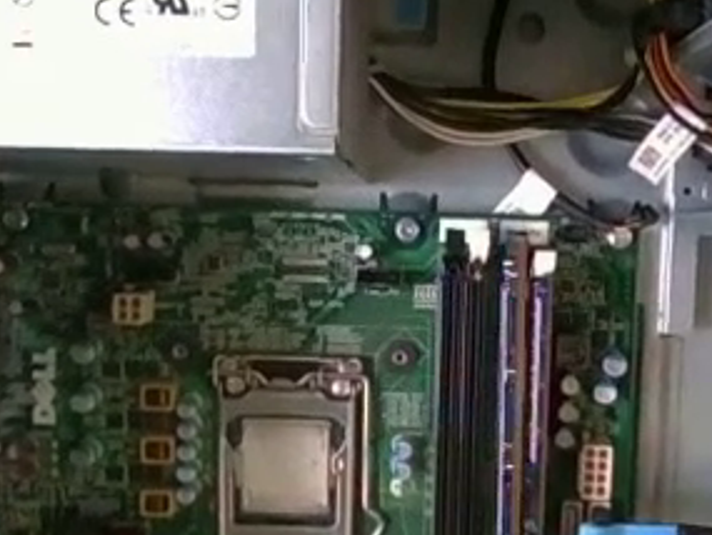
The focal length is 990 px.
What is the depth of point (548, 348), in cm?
33.3
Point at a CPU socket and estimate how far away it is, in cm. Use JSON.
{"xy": [293, 413], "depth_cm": 33.5}
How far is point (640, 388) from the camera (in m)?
0.353
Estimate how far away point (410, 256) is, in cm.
33.6
